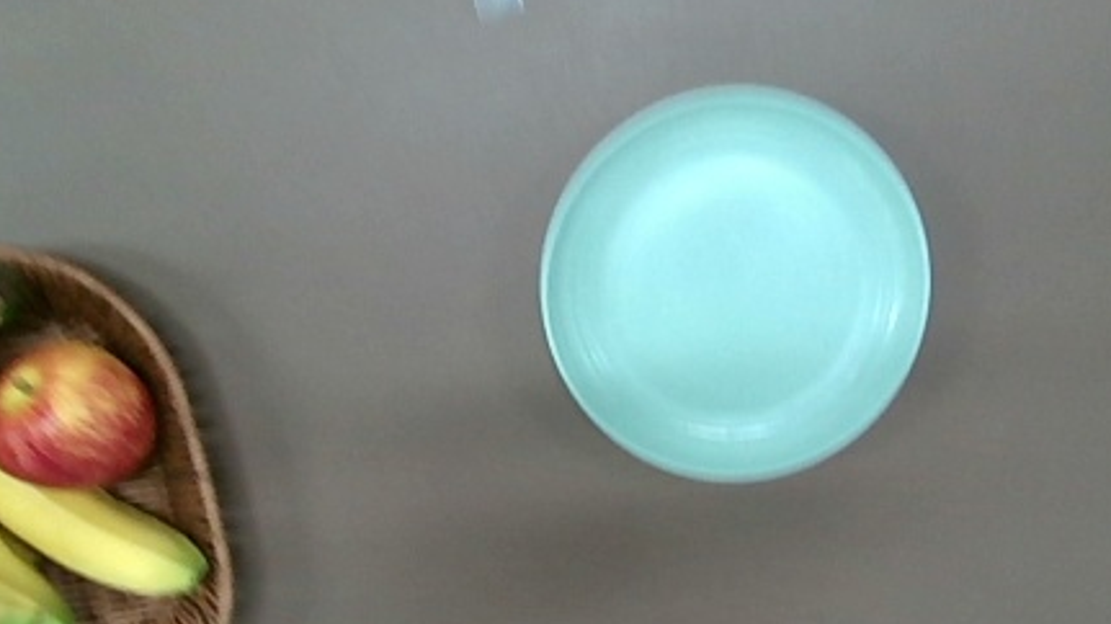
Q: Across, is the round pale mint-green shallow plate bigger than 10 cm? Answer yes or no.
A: Yes
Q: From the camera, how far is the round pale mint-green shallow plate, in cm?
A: The distance between the lens and the round pale mint-green shallow plate is 52.5 cm.
